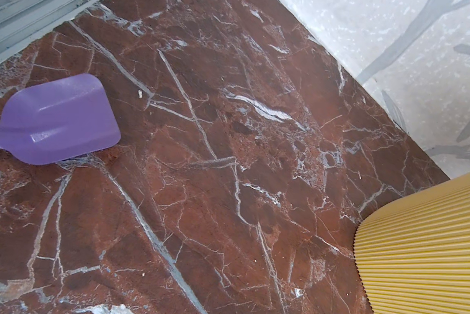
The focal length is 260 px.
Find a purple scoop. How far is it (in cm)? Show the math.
Position in the image: (56, 124)
Endpoints: (35, 85), (56, 161)
Size in the image = sqrt((56 - 35)**2 + (161 - 85)**2) = 79 px
Real size ~ 6.8 cm
Distance = focal length * real size / size in the image = 260 * 6.8 / 79 = 22.4 cm
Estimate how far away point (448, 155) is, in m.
0.518
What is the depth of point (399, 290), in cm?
30.4
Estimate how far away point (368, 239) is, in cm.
34.8
